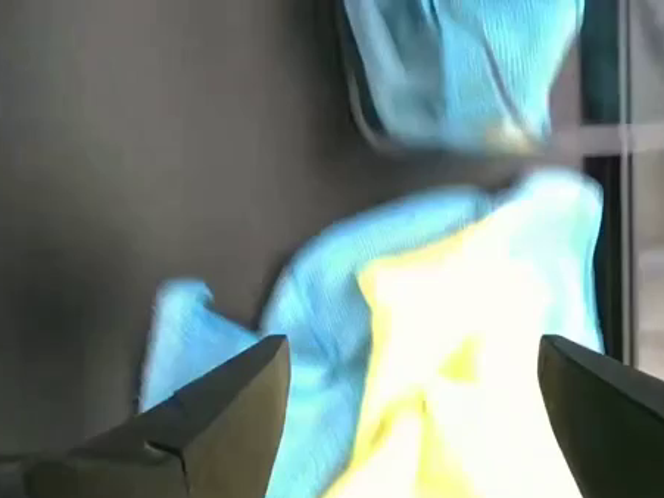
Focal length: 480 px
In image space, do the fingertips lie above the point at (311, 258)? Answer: No
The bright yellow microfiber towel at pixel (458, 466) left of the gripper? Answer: No
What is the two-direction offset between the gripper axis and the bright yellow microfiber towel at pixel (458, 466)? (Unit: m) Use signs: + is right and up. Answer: (0.031, -0.112)
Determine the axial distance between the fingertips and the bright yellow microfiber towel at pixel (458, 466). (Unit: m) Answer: 0.082
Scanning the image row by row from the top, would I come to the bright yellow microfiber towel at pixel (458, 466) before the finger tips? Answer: No
